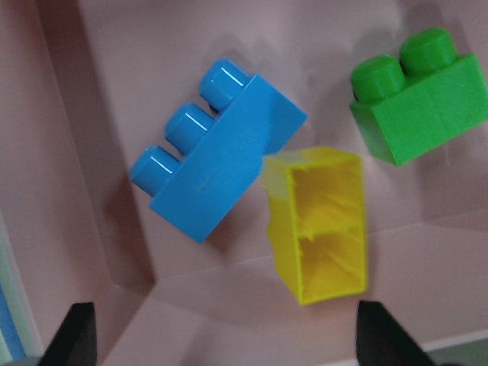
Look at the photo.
(1) What's the offset between my fingertips and the yellow block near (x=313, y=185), per axis of my own frame? Give it in millimeters.
Solution: 49 mm right, then 32 mm up, then 71 mm forward
